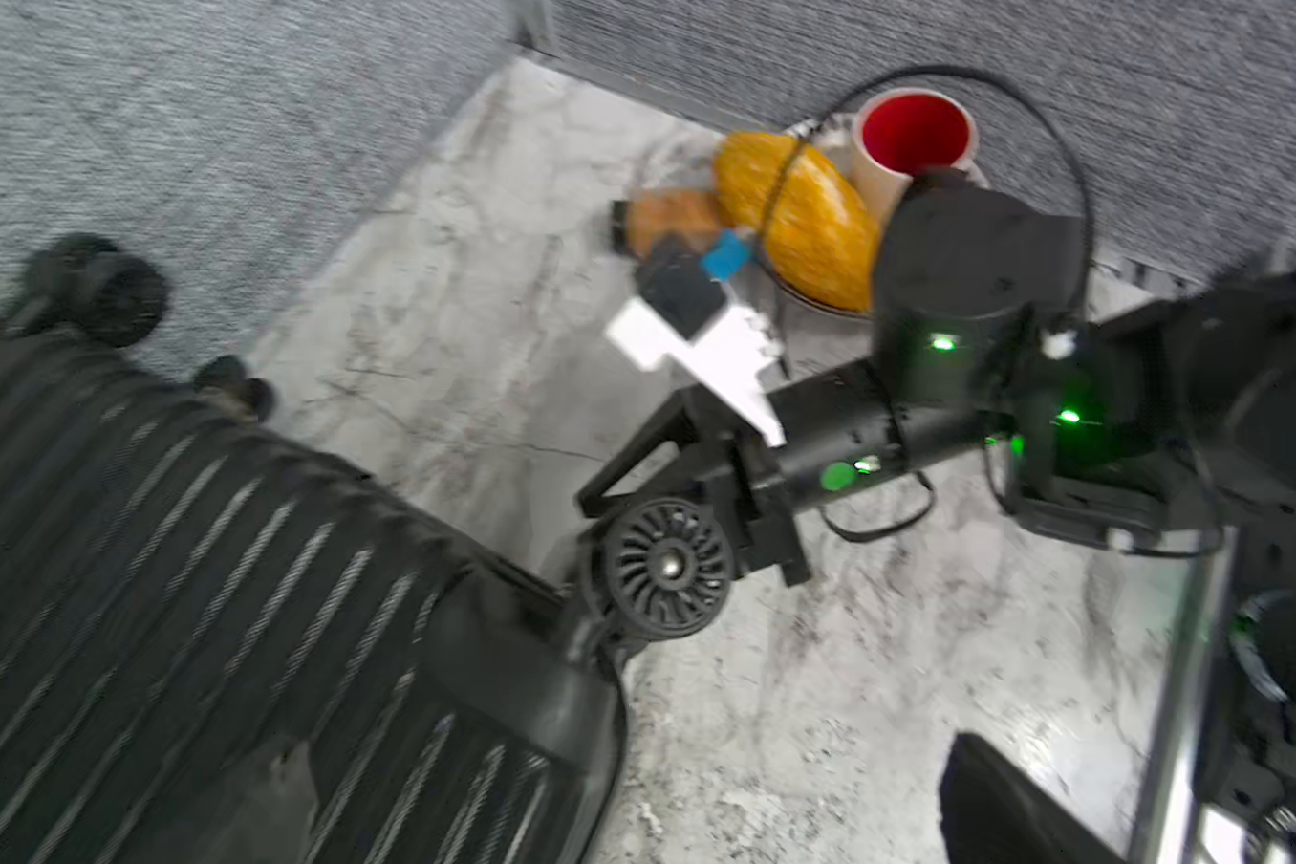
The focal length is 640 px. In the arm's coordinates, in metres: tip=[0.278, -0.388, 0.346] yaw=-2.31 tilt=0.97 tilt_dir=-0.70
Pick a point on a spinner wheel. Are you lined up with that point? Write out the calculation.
Spinner wheel: pixel (666, 569)
Spot straight below the gripper: (640, 769)
Offset right in the image ≈ 0.015 m
Offset up in the image ≈ 0.061 m
Image right, in the arm's axes = (cos(yaw), sin(yaw)) = (cos(-2.31), sin(-2.31)) = (-0.674, -0.739)
Image up, in the arm's axes = (-sin(yaw), cos(yaw)) = (0.739, -0.674)
Move = offset right * image right + offset up * image up = 0.015 * (-0.674, -0.739) + 0.061 * (0.739, -0.674) = (0.035, -0.052) m
New position = tip + move = (0.278, -0.388) + (0.035, -0.052) = (0.313, -0.440) m
Distance to move = sqrt(0.035^2 + (-0.052)^2) = 0.063 m
Lined up (within 0.02 m)? 0.063 >= 0.02, so no
